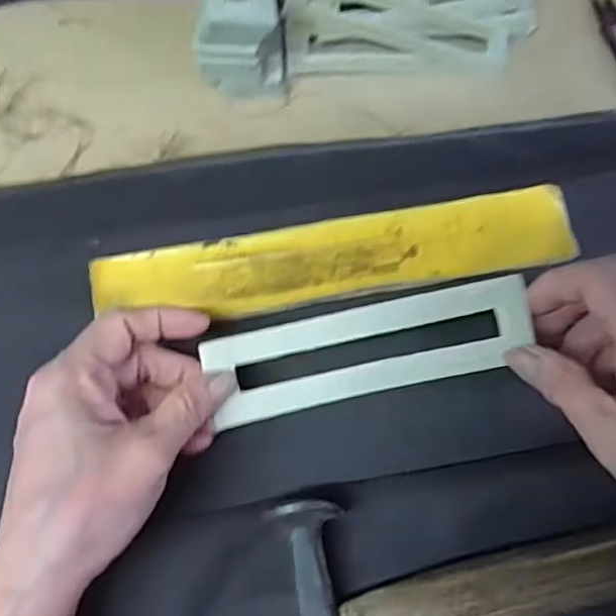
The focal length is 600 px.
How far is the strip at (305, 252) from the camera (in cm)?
34.0
